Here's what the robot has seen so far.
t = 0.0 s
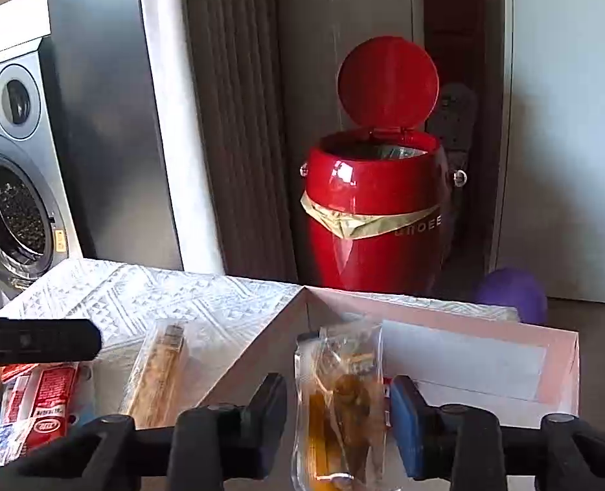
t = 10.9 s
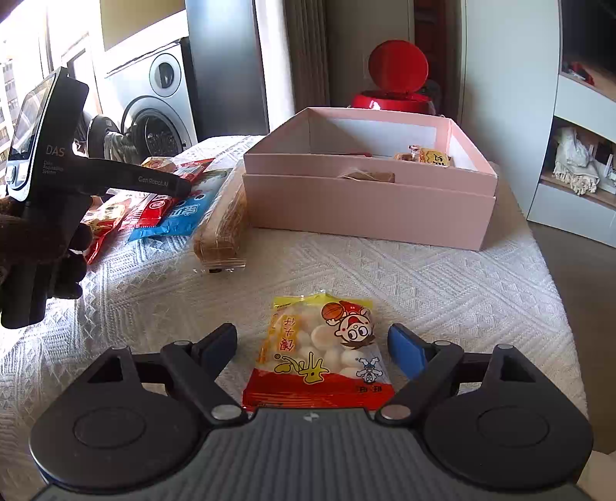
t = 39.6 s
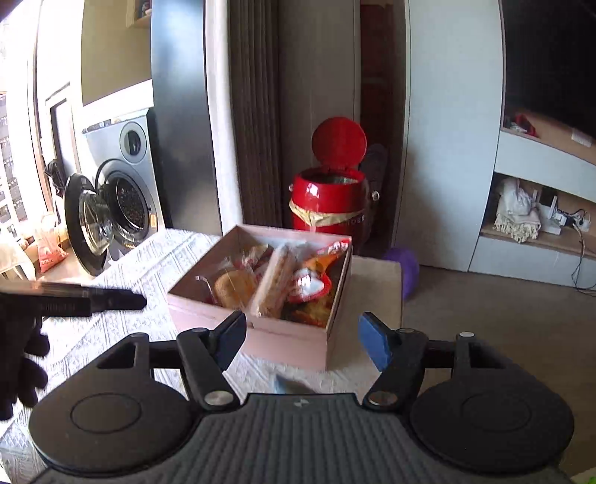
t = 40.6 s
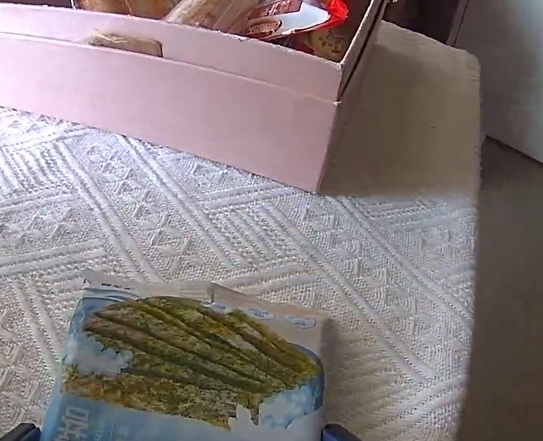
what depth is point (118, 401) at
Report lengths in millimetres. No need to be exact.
119
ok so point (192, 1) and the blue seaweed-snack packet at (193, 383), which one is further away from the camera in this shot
point (192, 1)
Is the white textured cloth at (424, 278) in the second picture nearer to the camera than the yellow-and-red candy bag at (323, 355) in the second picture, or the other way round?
yellow-and-red candy bag
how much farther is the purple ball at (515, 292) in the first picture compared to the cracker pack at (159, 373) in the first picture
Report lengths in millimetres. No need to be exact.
698
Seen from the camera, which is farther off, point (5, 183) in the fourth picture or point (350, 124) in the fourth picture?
point (350, 124) in the fourth picture
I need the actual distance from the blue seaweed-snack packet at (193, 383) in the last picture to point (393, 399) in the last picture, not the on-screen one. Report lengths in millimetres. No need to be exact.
82
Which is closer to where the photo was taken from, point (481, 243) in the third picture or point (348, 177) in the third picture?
point (348, 177) in the third picture
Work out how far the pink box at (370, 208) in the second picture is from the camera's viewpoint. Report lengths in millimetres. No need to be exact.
212
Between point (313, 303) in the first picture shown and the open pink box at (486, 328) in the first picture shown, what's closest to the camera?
open pink box at (486, 328) in the first picture shown
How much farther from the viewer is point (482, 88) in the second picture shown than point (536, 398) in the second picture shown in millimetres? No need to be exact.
814
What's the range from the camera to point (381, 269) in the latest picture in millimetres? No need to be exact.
215
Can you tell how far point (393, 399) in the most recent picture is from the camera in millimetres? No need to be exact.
173
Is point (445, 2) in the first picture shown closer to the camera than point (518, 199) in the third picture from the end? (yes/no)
no
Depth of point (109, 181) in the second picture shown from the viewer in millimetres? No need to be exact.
163
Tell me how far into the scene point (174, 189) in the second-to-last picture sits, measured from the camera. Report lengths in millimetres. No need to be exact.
1019
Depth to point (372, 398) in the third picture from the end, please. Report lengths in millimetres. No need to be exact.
105
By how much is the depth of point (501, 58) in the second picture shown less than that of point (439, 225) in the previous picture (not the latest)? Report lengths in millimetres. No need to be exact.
492
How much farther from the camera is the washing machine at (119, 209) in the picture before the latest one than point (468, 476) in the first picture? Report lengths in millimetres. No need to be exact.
1199
